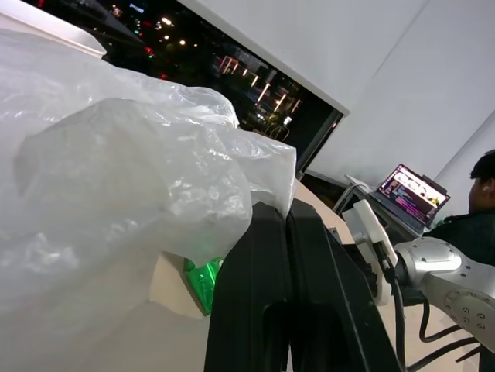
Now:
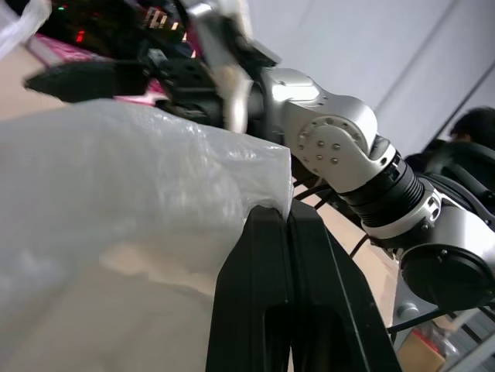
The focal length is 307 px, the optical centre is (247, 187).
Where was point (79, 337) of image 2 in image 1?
out of view
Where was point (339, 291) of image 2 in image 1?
on the gripper
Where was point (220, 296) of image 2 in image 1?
on the gripper
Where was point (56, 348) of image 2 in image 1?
out of view
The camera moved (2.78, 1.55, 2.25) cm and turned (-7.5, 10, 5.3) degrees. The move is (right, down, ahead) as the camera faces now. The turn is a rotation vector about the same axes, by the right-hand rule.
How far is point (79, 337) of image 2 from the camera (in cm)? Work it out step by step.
Match in image 1: out of view, so can't triangulate
Depth ≈ 16.7 cm
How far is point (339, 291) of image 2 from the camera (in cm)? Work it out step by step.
Match in image 1: it moves with the camera, so can't triangulate
Depth ≈ 5.9 cm
